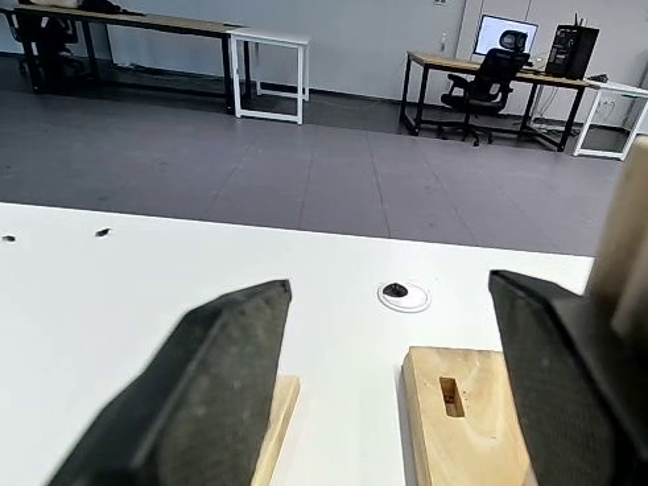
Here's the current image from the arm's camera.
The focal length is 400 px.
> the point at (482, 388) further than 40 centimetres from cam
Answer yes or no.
No
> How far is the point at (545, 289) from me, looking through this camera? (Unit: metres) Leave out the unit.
0.072
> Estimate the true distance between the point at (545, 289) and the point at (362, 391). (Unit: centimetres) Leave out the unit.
25.8
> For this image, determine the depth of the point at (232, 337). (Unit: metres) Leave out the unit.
0.071
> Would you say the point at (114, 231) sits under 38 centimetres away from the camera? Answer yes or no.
No
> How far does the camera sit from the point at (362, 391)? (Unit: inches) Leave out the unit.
12.1
